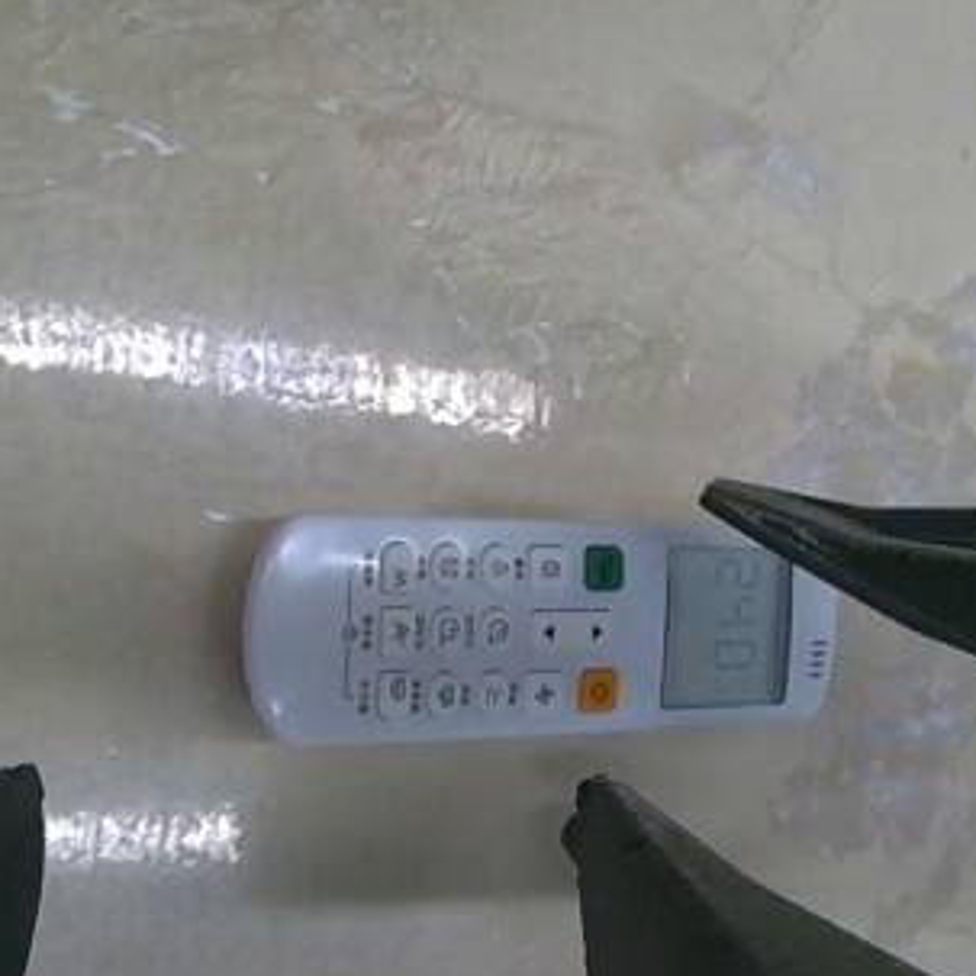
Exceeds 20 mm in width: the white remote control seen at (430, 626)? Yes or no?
yes
